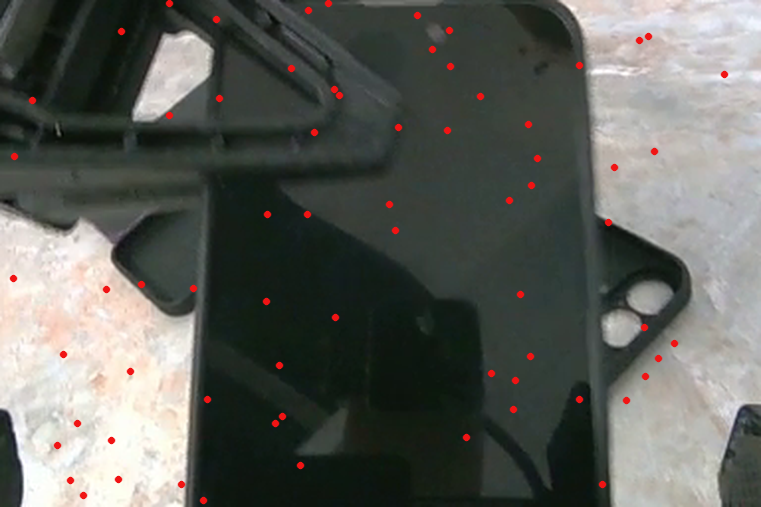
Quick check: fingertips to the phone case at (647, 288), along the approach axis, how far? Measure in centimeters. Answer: 17.5
